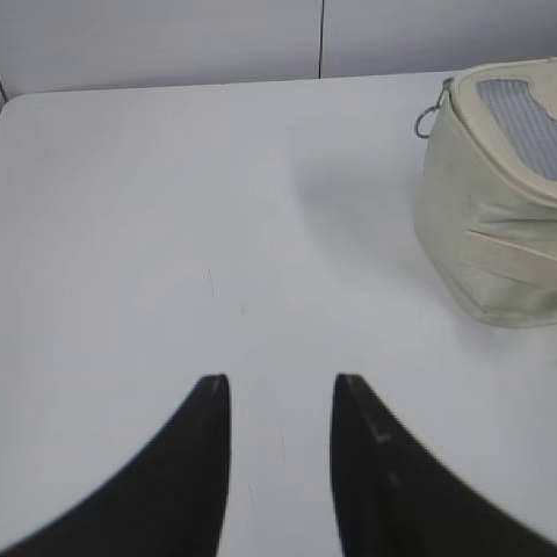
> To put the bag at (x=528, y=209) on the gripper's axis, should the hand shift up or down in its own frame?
Down.
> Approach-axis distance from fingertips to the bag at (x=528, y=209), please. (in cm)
About 25.0 cm.
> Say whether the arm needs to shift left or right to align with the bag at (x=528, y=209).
Right!
